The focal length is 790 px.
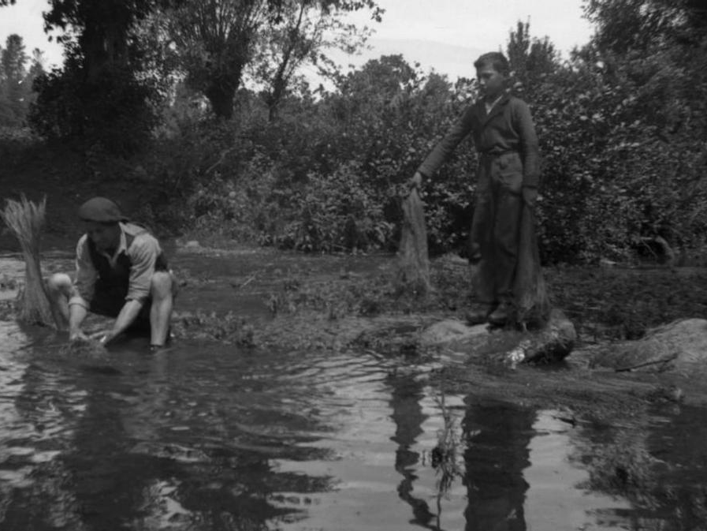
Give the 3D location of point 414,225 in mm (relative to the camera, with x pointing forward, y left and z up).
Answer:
(9387, -727, 476)

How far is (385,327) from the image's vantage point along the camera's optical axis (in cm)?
885

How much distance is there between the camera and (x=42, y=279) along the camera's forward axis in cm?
871

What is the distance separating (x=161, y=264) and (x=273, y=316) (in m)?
2.89

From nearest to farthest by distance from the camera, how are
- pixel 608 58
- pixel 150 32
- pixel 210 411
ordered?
pixel 210 411 → pixel 608 58 → pixel 150 32

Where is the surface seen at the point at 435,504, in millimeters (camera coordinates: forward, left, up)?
(3719, -384, -1119)

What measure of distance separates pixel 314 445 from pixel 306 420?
1.81ft

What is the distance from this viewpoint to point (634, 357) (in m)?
7.10

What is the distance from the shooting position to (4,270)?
564 inches

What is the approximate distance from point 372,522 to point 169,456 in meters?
1.36

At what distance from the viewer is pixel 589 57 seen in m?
24.6

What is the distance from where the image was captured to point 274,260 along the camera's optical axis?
17.2 metres

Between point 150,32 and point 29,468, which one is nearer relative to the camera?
point 29,468

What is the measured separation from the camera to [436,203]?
711 inches

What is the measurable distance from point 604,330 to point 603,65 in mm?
15642

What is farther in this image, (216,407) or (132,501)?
(216,407)

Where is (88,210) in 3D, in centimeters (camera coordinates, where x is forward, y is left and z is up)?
(629, 210, 44)

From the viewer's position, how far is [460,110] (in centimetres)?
1823

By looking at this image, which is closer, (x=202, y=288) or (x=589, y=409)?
(x=589, y=409)

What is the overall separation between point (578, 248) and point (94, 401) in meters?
14.2

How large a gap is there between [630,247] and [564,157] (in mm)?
4040

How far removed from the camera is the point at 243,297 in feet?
37.3

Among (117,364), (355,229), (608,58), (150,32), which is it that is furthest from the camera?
(150,32)
